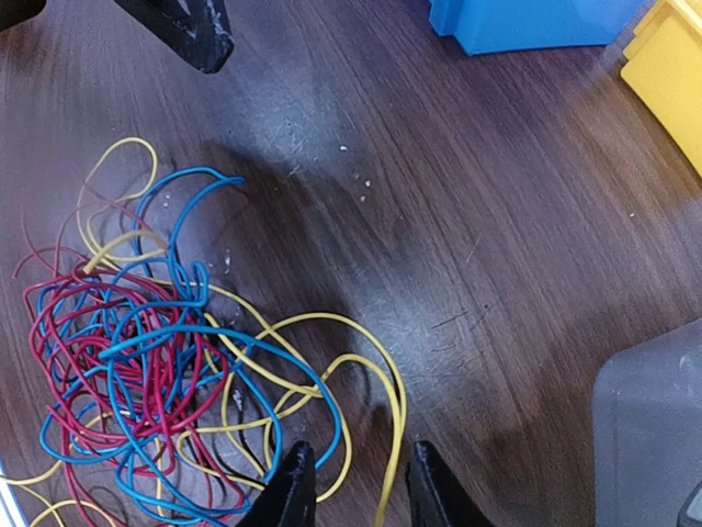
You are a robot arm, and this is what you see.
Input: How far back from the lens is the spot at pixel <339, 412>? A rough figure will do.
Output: 0.12 m
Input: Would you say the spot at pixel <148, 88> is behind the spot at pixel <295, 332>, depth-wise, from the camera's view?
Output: yes
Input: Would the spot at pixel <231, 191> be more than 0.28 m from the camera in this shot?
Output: no
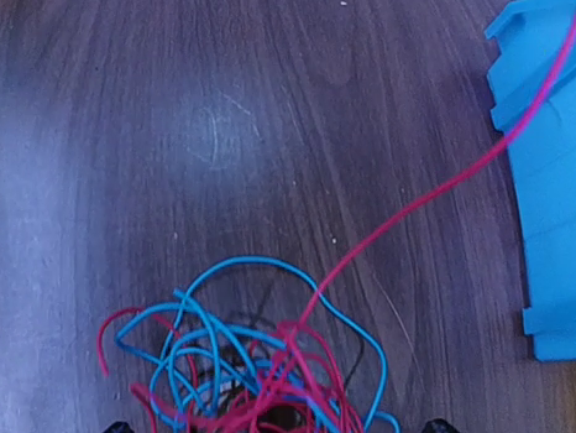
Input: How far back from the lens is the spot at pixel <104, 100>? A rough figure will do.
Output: 0.21 m
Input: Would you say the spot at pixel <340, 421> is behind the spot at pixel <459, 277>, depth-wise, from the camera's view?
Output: no
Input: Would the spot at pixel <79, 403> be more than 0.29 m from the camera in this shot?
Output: no
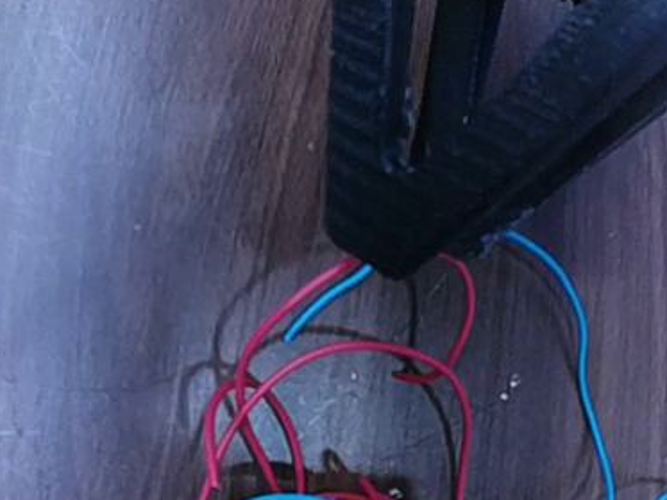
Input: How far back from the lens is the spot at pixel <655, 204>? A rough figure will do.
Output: 0.18 m
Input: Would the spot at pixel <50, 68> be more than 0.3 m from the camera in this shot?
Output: no
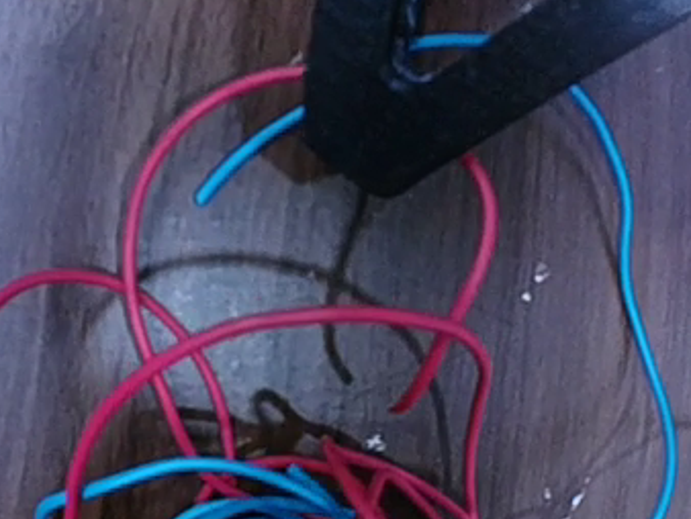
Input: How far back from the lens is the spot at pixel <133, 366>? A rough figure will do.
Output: 0.10 m
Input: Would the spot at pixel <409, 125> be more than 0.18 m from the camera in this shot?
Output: no
